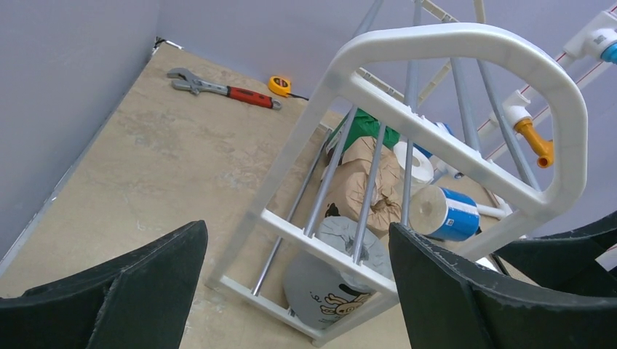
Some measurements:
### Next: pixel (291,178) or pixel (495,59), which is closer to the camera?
pixel (495,59)

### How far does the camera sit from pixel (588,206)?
approx. 87.3 centimeters

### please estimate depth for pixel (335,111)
approx. 87.0 centimeters

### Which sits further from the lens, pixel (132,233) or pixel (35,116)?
pixel (132,233)

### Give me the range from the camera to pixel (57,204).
approx. 40.5 centimeters

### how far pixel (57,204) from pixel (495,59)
approx. 50.1 centimeters

